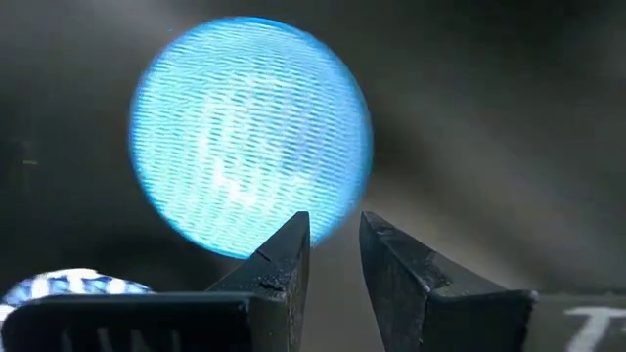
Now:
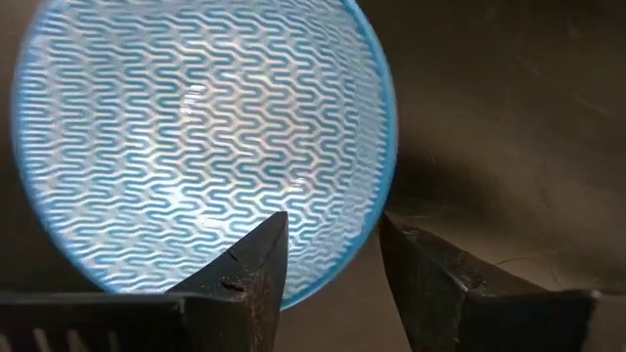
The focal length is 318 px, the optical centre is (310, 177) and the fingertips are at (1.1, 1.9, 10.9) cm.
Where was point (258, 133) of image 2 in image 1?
[279, 138]
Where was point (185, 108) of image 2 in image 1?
[230, 115]
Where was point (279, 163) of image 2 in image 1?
[292, 160]
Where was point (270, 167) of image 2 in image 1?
[285, 163]
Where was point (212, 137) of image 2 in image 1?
[247, 138]
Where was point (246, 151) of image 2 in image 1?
[270, 150]
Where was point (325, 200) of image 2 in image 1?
[323, 190]
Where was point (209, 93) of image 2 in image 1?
[246, 107]
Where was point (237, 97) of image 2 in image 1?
[265, 112]
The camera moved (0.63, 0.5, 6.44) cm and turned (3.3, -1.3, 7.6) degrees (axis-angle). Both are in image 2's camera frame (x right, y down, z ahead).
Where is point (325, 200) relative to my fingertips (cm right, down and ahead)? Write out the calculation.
In image 1: (323, 190)
Lens distortion: small
Corrected for the turn = (323, 190) rotated by (-3.3, 1.3, -7.6) degrees = (333, 206)
Disparity in x = 333 - 325 = 8 px, too small to triangulate
Estimated depth ~ 13.1 cm
Right of the camera = (x - centre x) * depth / focal length = (325 - 310) * 13.1 / 318 = 0.6 cm
Down from the camera = (y - centre y) * depth / focal length = (200 - 177) * 13.1 / 318 = 0.9 cm
Offset = (right, down, depth) - fingertips = (0.6, 0.9, 13.1) - (1.1, 1.9, 10.9) = (-0.5, -1.0, 2.2) cm
If I closed now, would that point be between the fingertips? no
